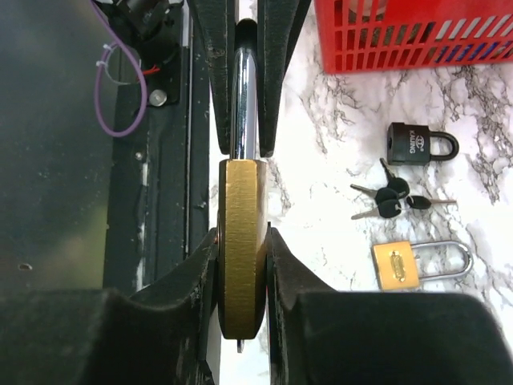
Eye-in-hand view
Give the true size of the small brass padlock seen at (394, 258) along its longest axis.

11.9 cm

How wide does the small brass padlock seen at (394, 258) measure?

4.6 cm

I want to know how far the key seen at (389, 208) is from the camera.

40.5 cm

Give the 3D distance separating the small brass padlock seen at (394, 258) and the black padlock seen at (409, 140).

15.3 cm

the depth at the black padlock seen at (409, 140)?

40.8 cm

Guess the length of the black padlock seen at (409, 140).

9.0 cm

